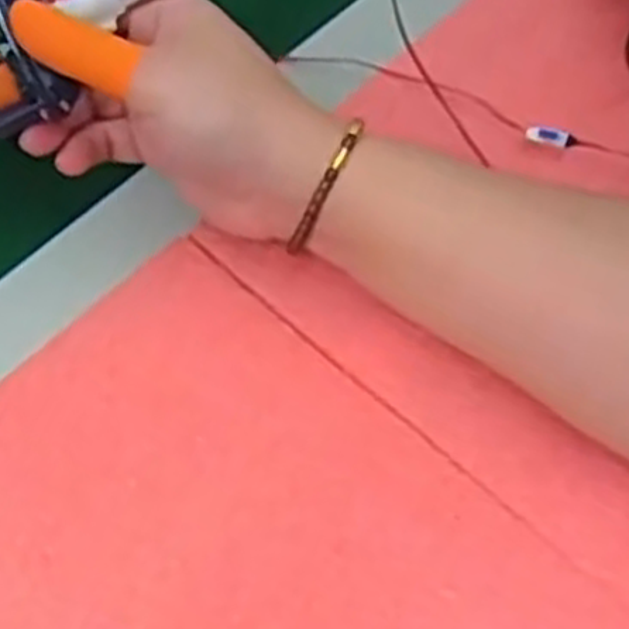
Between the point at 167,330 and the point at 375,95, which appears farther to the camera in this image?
the point at 375,95

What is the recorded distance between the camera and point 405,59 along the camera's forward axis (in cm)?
41.9

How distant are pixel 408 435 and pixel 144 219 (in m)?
0.123

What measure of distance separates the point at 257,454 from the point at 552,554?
0.098m

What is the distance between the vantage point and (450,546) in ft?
1.117

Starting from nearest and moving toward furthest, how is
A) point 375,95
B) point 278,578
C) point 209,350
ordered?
point 278,578, point 209,350, point 375,95

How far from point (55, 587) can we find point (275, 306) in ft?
0.386

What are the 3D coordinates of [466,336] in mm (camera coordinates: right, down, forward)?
(50, 7, 354)

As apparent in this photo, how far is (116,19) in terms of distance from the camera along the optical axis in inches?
13.87

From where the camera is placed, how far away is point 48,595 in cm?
32.5

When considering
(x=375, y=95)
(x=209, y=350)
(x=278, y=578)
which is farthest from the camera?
(x=375, y=95)

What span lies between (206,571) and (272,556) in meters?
0.021

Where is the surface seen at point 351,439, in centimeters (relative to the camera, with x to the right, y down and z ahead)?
(1.2, 4.1, 35.4)

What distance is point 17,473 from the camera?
339 millimetres

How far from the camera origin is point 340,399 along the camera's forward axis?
363 millimetres

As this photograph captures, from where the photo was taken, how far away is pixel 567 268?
0.335 meters

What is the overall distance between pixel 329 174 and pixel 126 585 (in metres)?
0.141

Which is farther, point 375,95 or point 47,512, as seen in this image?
point 375,95

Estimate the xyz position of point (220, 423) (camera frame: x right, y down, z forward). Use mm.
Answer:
(-31, 36, 354)

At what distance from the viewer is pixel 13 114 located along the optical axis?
35.2 centimetres

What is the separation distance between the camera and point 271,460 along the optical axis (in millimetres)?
349

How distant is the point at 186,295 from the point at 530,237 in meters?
0.122
